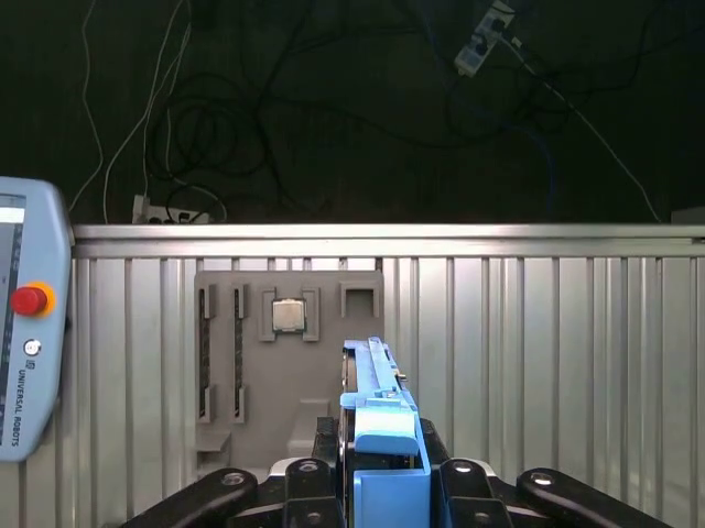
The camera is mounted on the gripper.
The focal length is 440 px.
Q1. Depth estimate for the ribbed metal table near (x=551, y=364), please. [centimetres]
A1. That's 49.2 centimetres.

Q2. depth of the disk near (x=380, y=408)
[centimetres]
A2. Approximately 13.5 centimetres.

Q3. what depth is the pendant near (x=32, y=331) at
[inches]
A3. That's 17.6 inches.

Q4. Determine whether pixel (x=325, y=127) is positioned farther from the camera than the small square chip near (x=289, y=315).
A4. yes

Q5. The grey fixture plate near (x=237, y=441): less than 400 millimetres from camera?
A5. no

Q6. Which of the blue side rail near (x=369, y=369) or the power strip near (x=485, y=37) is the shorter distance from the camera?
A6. It's the blue side rail.

